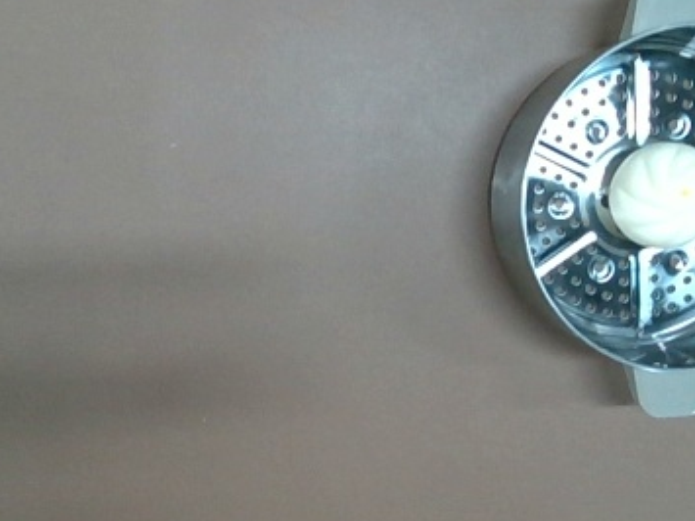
Question: Checking: how far is the point at (396, 427) from my camera right now? A rough figure will do.
Answer: roughly 607 millimetres

Question: Give me the range from the camera to the point at (521, 414). A rough figure will do.
Answer: roughly 615 millimetres

Question: For the log: distance between the point at (506, 469) and the point at (480, 353)? A rough figure will do.
Answer: roughly 101 millimetres

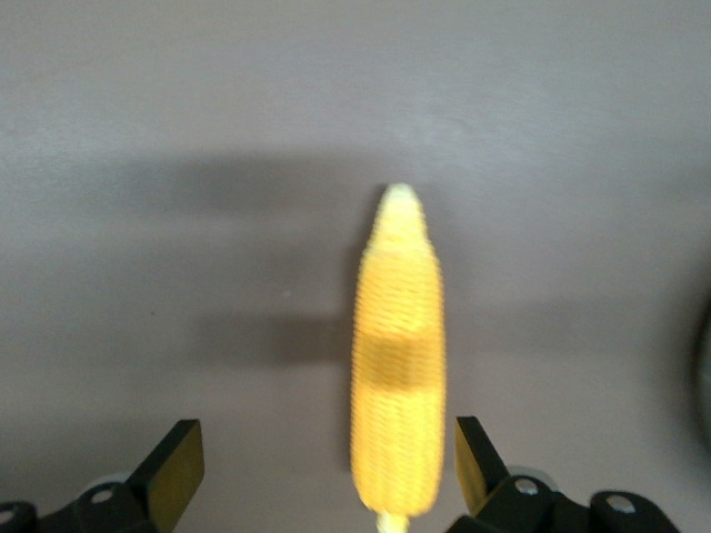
Question: Checking: how far is the point at (450, 411) from my camera right now? A rough figure will do.
Answer: roughly 265 millimetres

Question: Give me the range from the camera to the point at (479, 281). A rough figure will do.
Answer: roughly 244 millimetres

Question: For the log: distance between the point at (450, 411) and the point at (91, 153)? A rough figure will do.
Answer: roughly 253 millimetres

